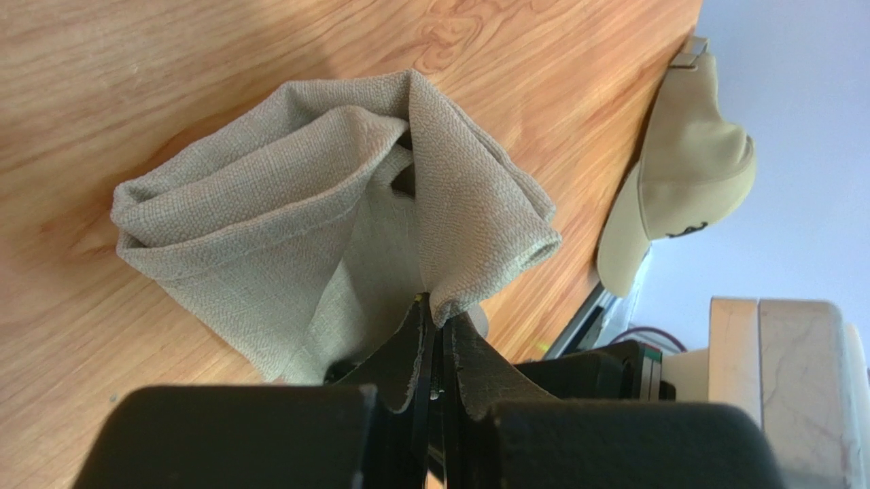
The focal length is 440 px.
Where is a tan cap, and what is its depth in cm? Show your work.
Location: (687, 185)
Opposite edges: (639, 158), (742, 200)
Apparent size = sqrt((742 - 639)^2 + (200 - 158)^2) = 111 px
True size: about 11.3 cm
Distance from the camera = focal length * true size / apparent size = 440 * 11.3 / 111 = 44.8 cm
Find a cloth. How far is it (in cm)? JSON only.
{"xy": [351, 202], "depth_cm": 13.3}
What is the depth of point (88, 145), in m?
0.102
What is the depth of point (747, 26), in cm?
45.9
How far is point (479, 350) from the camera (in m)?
0.096
